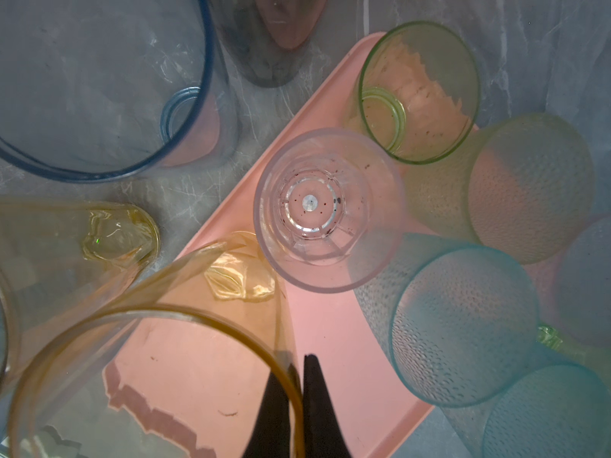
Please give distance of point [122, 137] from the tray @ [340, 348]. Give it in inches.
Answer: approx. 10.1in
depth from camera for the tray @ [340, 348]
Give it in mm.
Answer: approx. 250mm
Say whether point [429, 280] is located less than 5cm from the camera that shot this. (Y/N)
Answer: N
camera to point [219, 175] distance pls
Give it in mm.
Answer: approx. 219mm
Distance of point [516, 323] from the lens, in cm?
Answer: approx. 13.3cm
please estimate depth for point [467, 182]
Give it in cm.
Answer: approx. 13.6cm
